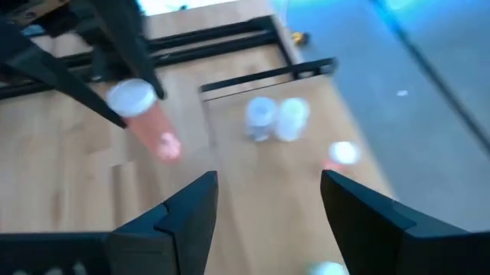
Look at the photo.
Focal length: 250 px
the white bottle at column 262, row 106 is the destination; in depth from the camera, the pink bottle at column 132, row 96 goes farther
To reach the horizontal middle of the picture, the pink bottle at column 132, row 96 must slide right.
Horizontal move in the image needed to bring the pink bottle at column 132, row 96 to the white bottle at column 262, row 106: right.
